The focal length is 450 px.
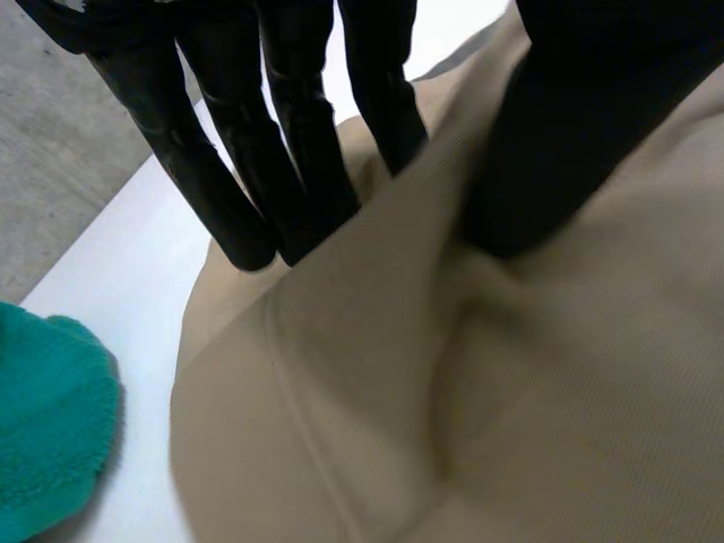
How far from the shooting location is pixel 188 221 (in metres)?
0.443
